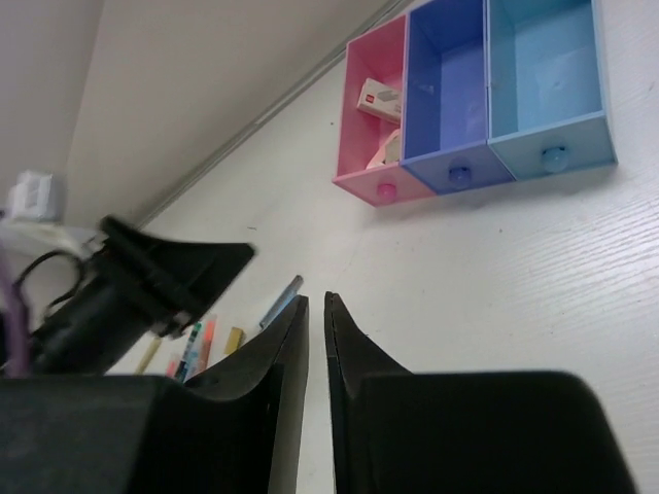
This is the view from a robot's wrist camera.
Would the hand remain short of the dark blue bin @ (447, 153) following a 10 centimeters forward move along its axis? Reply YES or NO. YES
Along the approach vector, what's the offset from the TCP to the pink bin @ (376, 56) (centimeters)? 36.7 centimeters
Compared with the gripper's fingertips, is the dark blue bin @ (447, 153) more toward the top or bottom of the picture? top
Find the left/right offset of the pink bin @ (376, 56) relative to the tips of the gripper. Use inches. 2.2 inches to the right
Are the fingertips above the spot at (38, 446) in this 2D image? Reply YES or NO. YES
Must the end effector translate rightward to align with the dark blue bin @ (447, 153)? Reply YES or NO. YES
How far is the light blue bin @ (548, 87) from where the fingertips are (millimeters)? 322 millimeters
